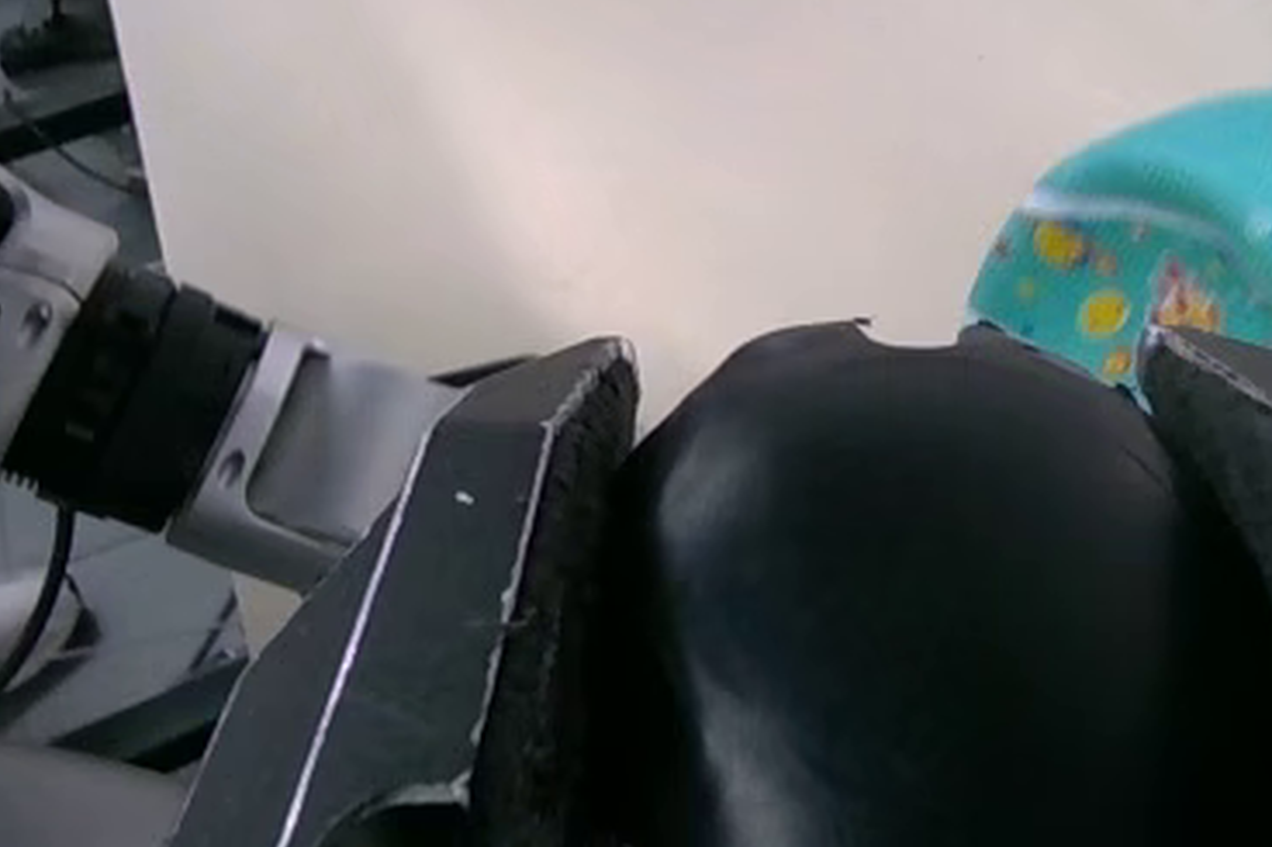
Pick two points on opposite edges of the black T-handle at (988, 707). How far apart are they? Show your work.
Actual size ~ 3.7 cm
Edge pixels: (601, 696), (1261, 715)
Apparent size = sqrt((1261 - 601)**2 + (715 - 696)**2) = 660 px
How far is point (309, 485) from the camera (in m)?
0.32
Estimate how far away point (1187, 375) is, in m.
0.09
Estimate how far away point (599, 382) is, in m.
0.09
